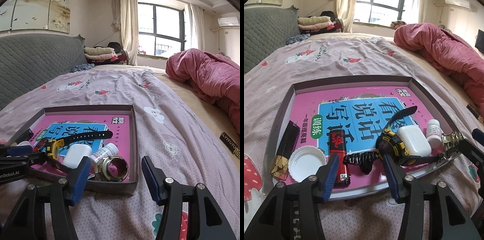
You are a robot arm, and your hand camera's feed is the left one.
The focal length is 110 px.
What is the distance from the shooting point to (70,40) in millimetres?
1213

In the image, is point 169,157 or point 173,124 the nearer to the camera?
point 169,157

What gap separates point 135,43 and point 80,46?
4.301 feet

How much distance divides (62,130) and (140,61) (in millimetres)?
2858

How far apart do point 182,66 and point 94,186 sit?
847 mm

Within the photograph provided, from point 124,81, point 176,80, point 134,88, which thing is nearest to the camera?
point 134,88

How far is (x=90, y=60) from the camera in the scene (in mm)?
1732

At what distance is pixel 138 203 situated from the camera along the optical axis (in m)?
0.126

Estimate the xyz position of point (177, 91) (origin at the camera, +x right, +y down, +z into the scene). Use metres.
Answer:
(0.337, -0.172, 0.594)

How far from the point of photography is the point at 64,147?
0.211 m

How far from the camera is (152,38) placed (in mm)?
2686

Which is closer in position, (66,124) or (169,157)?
(169,157)

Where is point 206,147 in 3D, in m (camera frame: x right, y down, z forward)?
(0.213, 0.061, 0.210)

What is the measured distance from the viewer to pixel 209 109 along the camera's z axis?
1.423ft

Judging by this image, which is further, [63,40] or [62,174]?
[63,40]

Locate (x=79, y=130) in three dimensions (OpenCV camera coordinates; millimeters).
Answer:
(-99, 26, 261)

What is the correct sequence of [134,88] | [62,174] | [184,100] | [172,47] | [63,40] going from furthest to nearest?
[172,47] → [63,40] → [134,88] → [184,100] → [62,174]

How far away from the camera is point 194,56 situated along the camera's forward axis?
547 mm

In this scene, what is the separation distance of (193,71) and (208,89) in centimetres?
21.6

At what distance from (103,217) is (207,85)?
0.659 metres

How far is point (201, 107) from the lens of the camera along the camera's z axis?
0.440 m

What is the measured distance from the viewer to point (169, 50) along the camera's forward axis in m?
2.855

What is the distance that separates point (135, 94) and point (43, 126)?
378 mm
